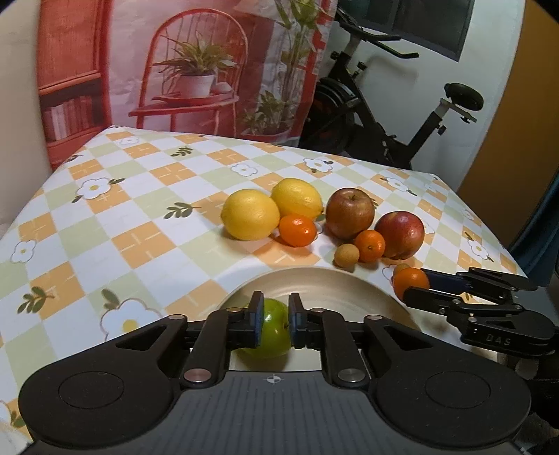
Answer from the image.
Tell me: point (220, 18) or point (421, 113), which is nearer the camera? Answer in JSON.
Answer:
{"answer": "point (220, 18)"}
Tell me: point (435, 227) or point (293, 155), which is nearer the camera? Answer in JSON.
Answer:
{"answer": "point (435, 227)"}
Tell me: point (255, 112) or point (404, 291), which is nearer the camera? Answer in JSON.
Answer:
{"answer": "point (404, 291)"}
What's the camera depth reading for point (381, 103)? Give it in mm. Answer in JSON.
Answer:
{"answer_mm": 1339}
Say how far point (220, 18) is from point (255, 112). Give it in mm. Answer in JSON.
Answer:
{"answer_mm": 476}
